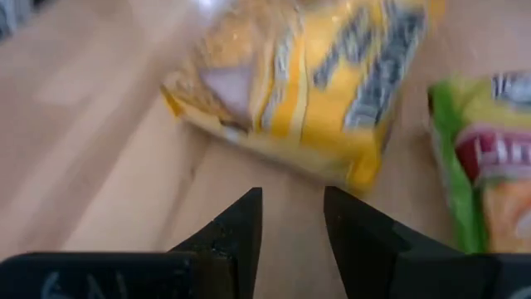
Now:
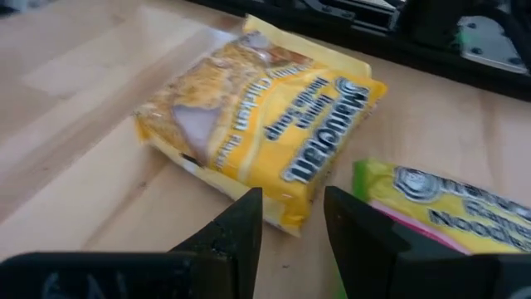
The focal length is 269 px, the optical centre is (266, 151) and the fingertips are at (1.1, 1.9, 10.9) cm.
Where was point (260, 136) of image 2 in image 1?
[306, 83]
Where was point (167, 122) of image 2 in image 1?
[198, 89]
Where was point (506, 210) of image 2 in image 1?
out of view
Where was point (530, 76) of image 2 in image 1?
out of view
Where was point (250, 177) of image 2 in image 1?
[303, 133]
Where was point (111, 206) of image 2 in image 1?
[168, 198]
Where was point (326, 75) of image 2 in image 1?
[369, 1]
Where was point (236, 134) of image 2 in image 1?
[278, 86]
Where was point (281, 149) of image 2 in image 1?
[335, 92]
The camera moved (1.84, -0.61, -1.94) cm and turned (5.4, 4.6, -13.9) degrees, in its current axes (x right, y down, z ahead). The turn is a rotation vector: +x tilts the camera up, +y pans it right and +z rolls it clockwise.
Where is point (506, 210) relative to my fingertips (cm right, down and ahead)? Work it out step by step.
Match in image 1: out of view, so can't triangulate
Depth by eye ≈ 11.8 cm
Right of the camera ≈ 10.7 cm
Down from the camera ≈ 2.6 cm
From the fingertips = (right, down, depth) − fingertips = (10.7, 2.6, 11.8) − (1.1, 1.9, 10.9) = (9.6, 0.7, 0.9) cm
Between the fingers? no
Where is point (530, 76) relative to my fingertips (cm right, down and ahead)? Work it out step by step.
Match in image 1: out of view, so can't triangulate
Depth by eye ≈ 21.6 cm
Right of the camera ≈ 21.5 cm
Down from the camera ≈ -6.1 cm
From the fingertips = (right, down, depth) − fingertips = (21.5, -6.1, 21.6) − (1.1, 1.9, 10.9) = (20.4, -8.0, 10.7) cm
Between the fingers? no
